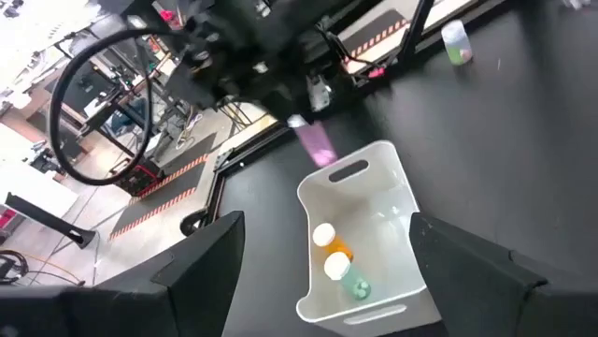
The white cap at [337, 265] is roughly 2.8 cm across.
